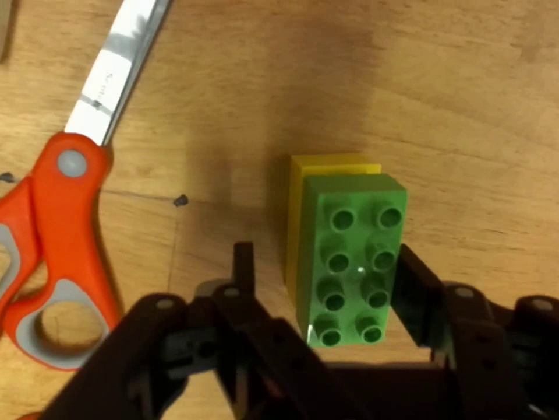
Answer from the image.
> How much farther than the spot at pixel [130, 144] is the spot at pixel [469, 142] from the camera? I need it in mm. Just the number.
29
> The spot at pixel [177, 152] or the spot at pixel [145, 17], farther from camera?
spot at pixel [177, 152]
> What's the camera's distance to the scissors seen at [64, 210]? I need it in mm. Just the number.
159
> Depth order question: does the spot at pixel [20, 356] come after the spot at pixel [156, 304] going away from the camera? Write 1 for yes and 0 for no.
1
